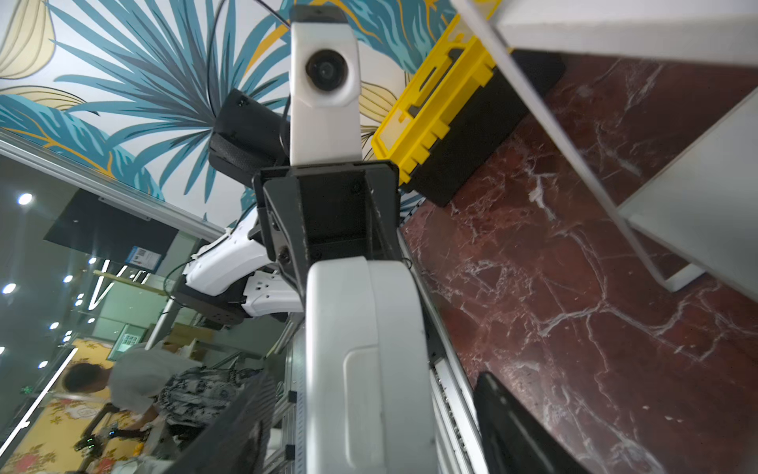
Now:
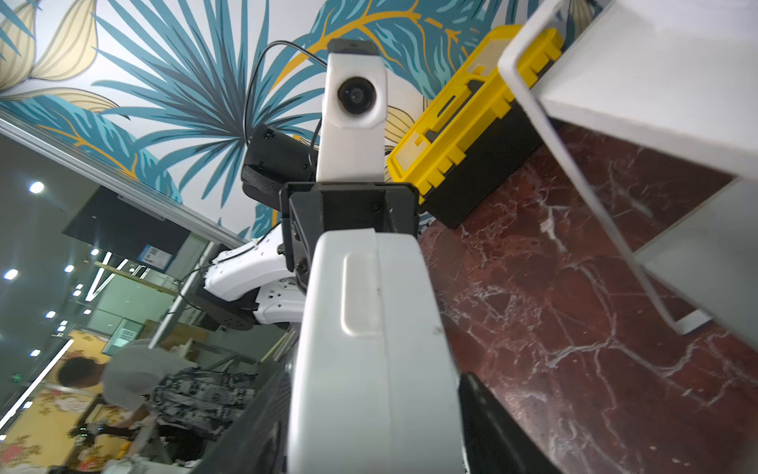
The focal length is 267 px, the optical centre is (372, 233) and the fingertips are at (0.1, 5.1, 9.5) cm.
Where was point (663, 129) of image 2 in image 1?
[623, 23]
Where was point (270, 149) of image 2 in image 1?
[243, 119]
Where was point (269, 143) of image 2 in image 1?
[242, 111]
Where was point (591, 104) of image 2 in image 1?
[548, 18]
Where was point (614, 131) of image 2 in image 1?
[573, 44]
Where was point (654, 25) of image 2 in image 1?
out of view
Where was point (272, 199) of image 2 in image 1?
[246, 176]
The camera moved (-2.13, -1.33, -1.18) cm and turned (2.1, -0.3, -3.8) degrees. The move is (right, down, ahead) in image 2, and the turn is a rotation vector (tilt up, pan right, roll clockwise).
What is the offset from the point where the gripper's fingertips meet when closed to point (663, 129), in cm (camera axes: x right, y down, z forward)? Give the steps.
Same point in image 1: (623, 23)
Lens distortion: small
With the camera's turn undone = (623, 23) rotated by (-2.1, 0.3, 3.8) degrees = (632, 54)
Disparity in y = 54 - 129 = -75 px
Pixels from centre = 54 - 233 = -179 px
Depth = (focal length · move down - pixels from centre · move ahead) / disparity = (267 · (-1.33) - (-179) · (-1.18)) / (-75) = (-355.11 - 211.22) / (-75) = -566.33 / (-75) = 7.6 cm
Right of the camera ≈ 8.4 cm
Down from the camera ≈ -2.7 cm
From the fingertips = (right, down, depth) - fingertips = (8.4, -2.7, 7.6) - (0.1, 5.1, 9.5) = (8.3, -7.8, -1.9) cm
Between the fingers? no
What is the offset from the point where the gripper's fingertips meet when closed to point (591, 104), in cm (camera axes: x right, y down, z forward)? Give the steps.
Same point in image 1: (548, 18)
Lens distortion: small
With the camera's turn undone = (548, 18) rotated by (-2.1, 0.3, 3.8) degrees = (558, 45)
Disparity in y = 45 - 104 = -59 px
Pixels from centre = 45 - 233 = -188 px
Depth = (focal length · move down - pixels from centre · move ahead) / disparity = (267 · (-1.33) - (-188) · (-1.18)) / (-59) = (-355.11 - 221.84) / (-59) = -576.95 / (-59) = 9.8 cm
Right of the camera ≈ 8.1 cm
Down from the camera ≈ -4.4 cm
From the fingertips = (right, down, depth) - fingertips = (8.1, -4.4, 9.8) - (0.1, 5.1, 9.5) = (8.0, -9.5, 0.3) cm
Between the fingers? no
